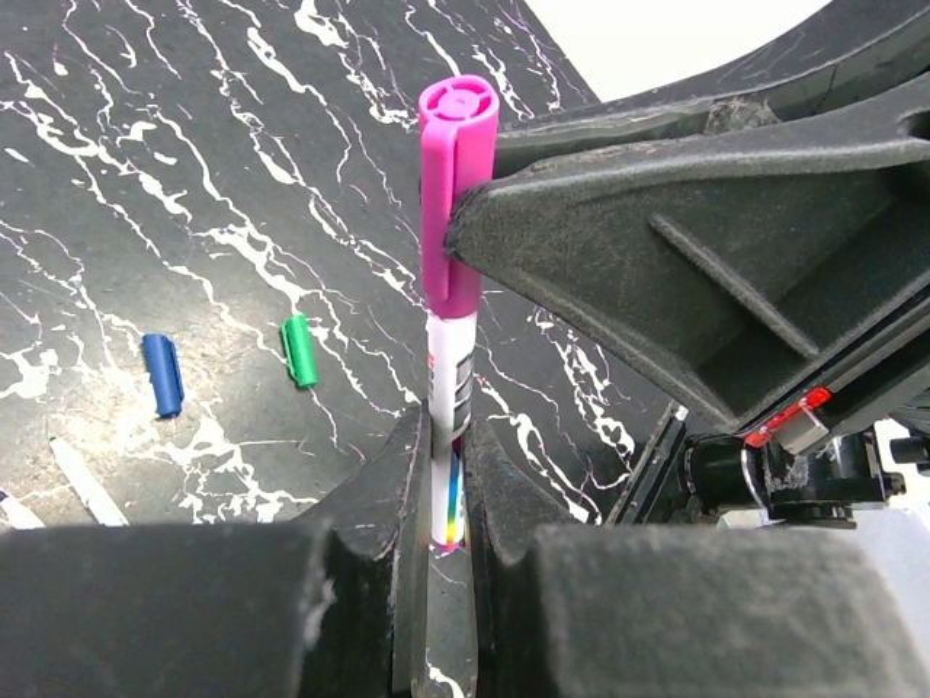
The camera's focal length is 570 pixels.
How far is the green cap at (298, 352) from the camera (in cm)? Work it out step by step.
Actual size ≈ 4.1 cm
Opposite edges: (292, 317), (304, 387)
Size in pixels = √((304 - 292)² + (387 - 317)²) = 71 px
Distance = focal length · actual size / size in pixels = 570 · 4.1 / 71 = 32.9 cm
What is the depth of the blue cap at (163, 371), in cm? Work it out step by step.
Actual size ≈ 4.4 cm
Opposite edges: (154, 333), (175, 416)
Size in pixels = √((175 - 154)² + (416 - 333)²) = 86 px
Distance = focal length · actual size / size in pixels = 570 · 4.4 / 86 = 29.2 cm
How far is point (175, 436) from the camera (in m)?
0.29
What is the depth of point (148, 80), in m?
0.33
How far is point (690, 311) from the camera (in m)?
0.12
